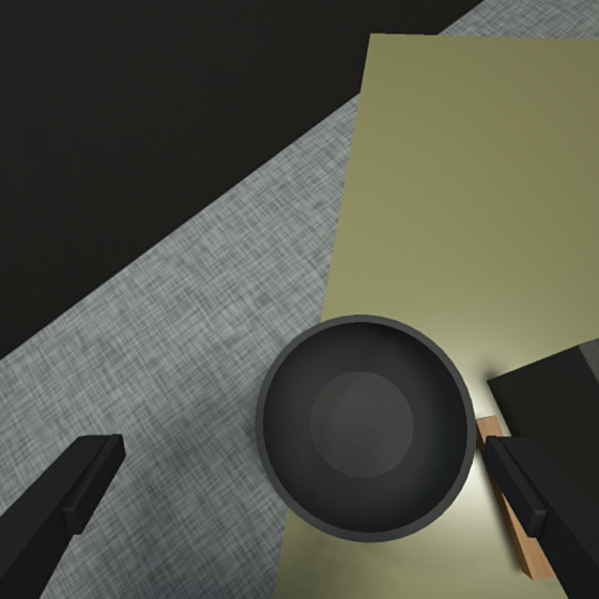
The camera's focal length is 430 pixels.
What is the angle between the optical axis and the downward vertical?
19 degrees
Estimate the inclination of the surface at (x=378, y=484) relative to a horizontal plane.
42 degrees
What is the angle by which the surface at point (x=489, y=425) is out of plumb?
90 degrees
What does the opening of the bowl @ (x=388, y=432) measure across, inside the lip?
0.089 meters
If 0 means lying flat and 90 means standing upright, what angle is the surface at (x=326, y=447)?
0 degrees
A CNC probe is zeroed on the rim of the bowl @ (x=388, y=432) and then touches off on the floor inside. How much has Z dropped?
0.039 meters
